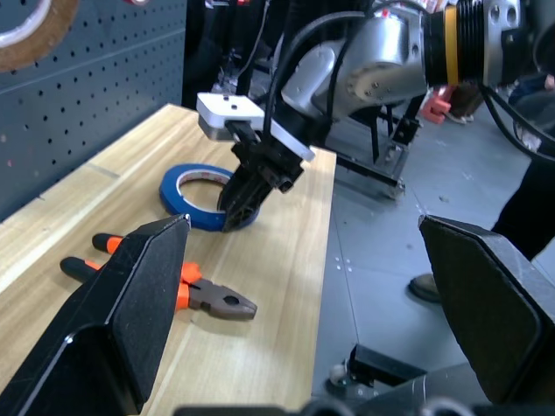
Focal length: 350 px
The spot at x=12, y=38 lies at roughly 181 mm from the camera.
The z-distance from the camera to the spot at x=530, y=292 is 63 mm.
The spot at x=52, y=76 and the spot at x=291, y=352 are 327 mm apart.
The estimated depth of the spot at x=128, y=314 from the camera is 64 mm.
